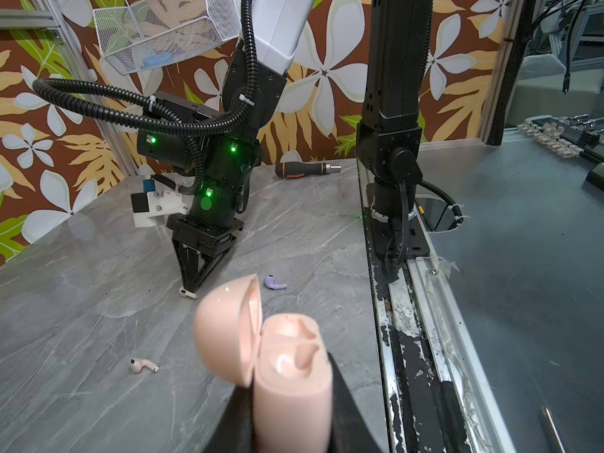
From the camera, how far is pixel (13, 334)? I need it in mm. Number only.
Answer:
340
distance from camera to pixel (60, 16)? I need it in mm. Number only.
Answer:
599
Tell me the distance from the camera to pixel (181, 327). I need it in mm. Number only.
Answer:
320
How far into the scene is pixel (579, 222), counting from the camera? I need it in mm. Number only.
Answer:
380
